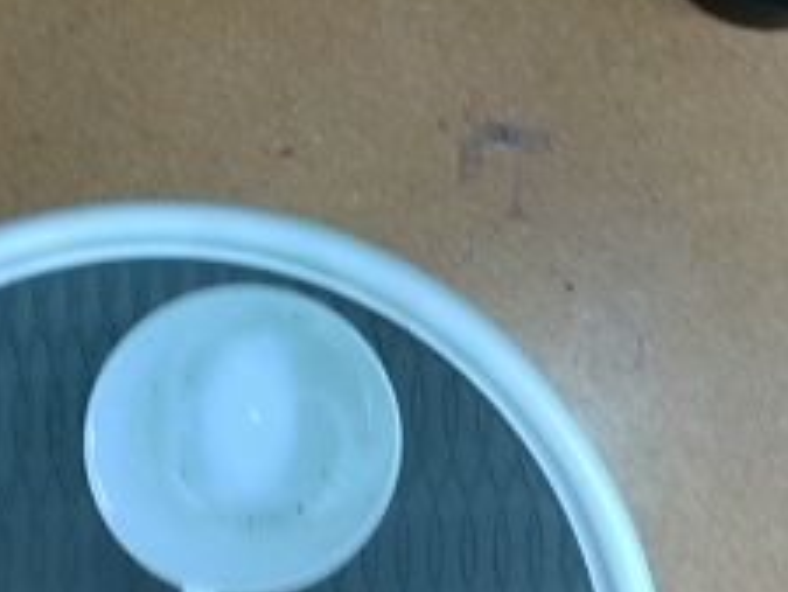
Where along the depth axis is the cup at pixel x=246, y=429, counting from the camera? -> 31.6 centimeters.
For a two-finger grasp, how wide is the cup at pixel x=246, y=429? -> 7.1 centimeters.
